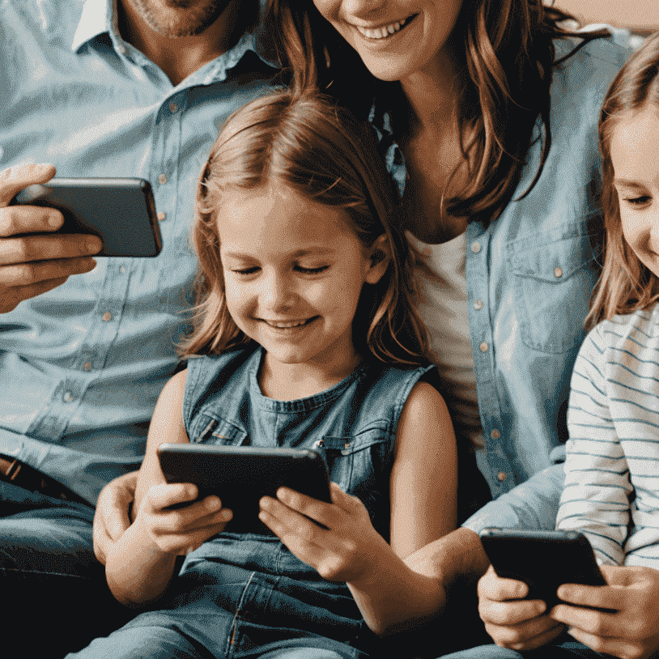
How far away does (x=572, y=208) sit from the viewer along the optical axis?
169 cm

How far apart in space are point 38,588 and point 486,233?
0.63 metres

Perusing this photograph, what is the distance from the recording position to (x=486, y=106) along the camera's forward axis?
1692 millimetres

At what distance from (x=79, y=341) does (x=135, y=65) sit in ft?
1.17

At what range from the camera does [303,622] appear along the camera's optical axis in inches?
60.6

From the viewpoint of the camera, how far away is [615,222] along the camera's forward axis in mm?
1598

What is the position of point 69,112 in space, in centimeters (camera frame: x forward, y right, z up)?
(188, -33, 28)

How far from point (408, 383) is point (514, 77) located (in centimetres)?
39

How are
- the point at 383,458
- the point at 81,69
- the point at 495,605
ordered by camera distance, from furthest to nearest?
1. the point at 81,69
2. the point at 383,458
3. the point at 495,605

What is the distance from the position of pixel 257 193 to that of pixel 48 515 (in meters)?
0.47

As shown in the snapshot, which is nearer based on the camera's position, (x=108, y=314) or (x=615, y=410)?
(x=615, y=410)

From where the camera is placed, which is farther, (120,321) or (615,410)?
(120,321)

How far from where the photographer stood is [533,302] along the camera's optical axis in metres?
1.69

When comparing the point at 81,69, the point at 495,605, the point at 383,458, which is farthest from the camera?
the point at 81,69

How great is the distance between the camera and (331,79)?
179 centimetres

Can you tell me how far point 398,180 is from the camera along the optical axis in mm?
1775

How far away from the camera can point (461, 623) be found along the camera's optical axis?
1.56 m

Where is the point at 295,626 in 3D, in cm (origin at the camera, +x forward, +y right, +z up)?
(155, -3, -30)

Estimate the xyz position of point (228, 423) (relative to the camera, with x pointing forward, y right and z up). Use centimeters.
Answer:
(166, -11, -10)

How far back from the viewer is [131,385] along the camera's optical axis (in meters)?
1.81

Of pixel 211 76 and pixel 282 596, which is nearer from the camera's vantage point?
pixel 282 596

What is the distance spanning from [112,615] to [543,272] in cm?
61

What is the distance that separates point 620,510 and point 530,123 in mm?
470
